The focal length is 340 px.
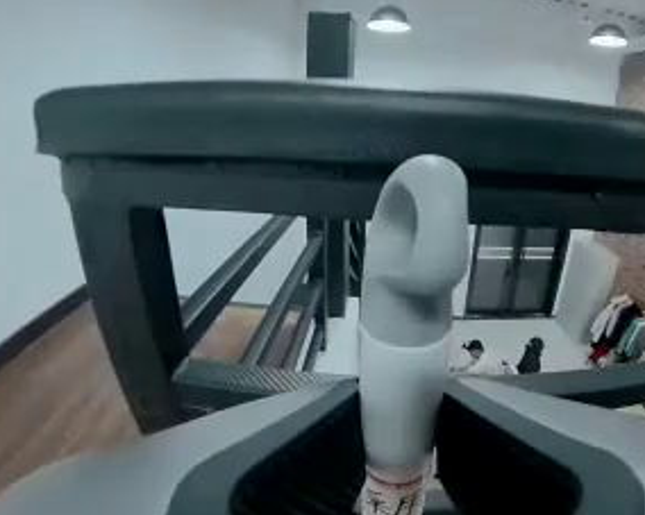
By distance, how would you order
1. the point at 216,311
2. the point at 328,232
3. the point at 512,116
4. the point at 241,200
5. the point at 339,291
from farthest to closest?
1. the point at 339,291
2. the point at 328,232
3. the point at 216,311
4. the point at 241,200
5. the point at 512,116

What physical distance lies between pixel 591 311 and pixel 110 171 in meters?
7.334

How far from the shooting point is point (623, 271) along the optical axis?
15.326ft

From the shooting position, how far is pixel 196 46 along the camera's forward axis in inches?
91.08

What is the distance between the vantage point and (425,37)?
14.517 feet

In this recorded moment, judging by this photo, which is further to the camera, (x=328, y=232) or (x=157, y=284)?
(x=328, y=232)

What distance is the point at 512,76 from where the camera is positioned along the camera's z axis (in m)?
4.492

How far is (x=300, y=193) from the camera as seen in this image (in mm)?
209

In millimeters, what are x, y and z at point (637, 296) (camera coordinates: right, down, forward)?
(5165, 861, 4287)

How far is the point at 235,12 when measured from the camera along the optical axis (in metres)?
2.734

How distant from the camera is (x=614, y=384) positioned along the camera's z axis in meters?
0.233

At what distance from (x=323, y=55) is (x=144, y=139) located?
1.070 m

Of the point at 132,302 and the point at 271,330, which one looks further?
the point at 271,330

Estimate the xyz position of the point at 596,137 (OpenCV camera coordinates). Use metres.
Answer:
(0.164, -0.070, 0.156)

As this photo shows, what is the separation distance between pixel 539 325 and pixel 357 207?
299.46 inches

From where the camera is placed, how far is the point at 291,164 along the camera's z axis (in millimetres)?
201

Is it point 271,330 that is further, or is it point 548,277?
point 548,277

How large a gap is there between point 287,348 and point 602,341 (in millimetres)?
6396

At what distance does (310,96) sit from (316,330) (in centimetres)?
114.0

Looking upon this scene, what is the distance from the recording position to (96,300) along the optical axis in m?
0.271

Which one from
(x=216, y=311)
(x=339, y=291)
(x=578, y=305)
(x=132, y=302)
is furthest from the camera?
(x=578, y=305)

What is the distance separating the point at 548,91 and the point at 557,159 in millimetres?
6262

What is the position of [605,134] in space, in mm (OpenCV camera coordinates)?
(171, -72, 155)
